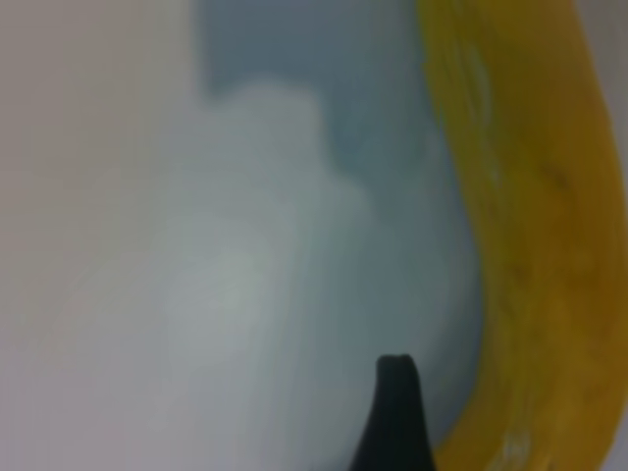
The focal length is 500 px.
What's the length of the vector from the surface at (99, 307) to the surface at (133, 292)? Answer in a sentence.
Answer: It comes to 1.5cm.
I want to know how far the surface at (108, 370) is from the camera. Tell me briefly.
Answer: About 20.1cm from the camera.
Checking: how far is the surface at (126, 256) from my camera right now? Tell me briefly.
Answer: Depth: 19.1cm.
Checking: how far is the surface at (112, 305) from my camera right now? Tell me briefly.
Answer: About 19.5cm.
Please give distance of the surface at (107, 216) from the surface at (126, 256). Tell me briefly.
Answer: Roughly 1.6cm in a straight line.
